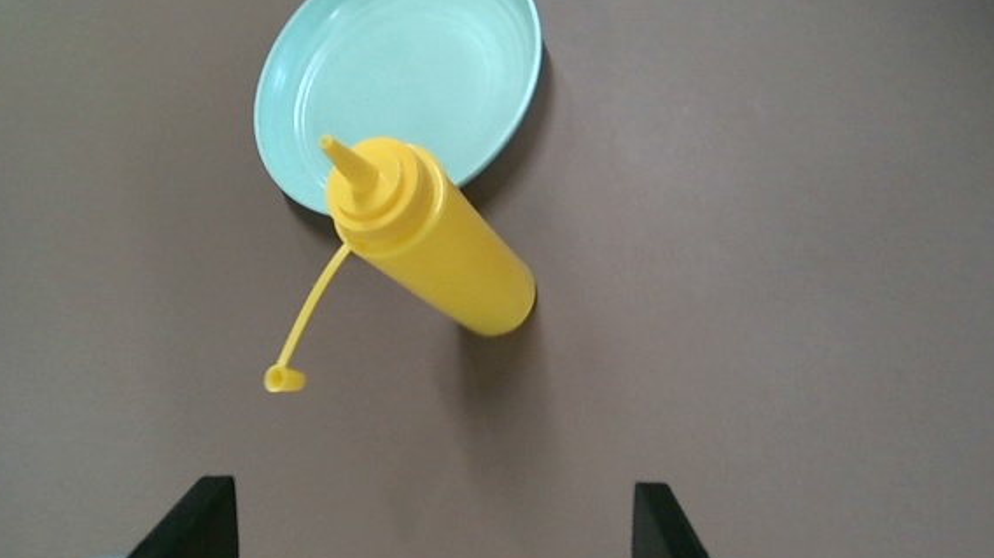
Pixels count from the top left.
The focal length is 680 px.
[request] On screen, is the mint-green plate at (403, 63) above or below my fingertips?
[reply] The mint-green plate at (403, 63) appears above the fingertips in the image.
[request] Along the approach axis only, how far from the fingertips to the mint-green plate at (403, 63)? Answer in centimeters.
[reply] About 30 centimeters along the axis.
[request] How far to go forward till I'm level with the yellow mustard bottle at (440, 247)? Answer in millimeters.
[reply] The yellow mustard bottle at (440, 247) is 106 millimeters ahead.
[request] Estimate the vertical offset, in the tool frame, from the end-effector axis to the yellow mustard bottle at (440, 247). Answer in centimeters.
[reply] In the gripper's own frame, the vertical correction needed to align with the yellow mustard bottle at (440, 247) is 5 centimeters up.
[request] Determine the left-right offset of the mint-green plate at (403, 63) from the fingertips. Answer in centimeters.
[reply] 4 centimeters to the left, approximately.
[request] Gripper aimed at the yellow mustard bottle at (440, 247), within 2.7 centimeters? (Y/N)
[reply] N
